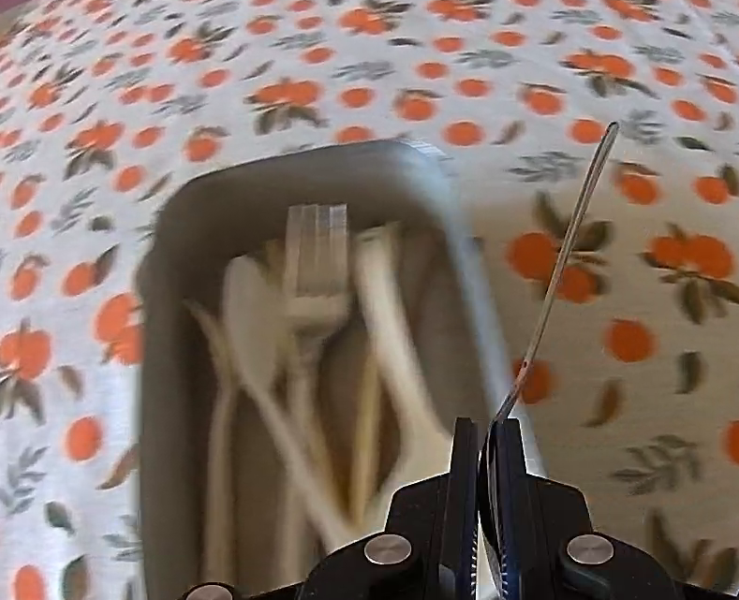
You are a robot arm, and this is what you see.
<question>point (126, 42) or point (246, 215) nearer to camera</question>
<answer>point (246, 215)</answer>
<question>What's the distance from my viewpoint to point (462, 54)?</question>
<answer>0.357 m</answer>
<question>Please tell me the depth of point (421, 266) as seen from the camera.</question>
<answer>0.260 m</answer>
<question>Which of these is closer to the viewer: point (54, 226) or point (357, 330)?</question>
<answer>point (357, 330)</answer>
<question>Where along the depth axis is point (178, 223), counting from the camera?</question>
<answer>0.236 m</answer>
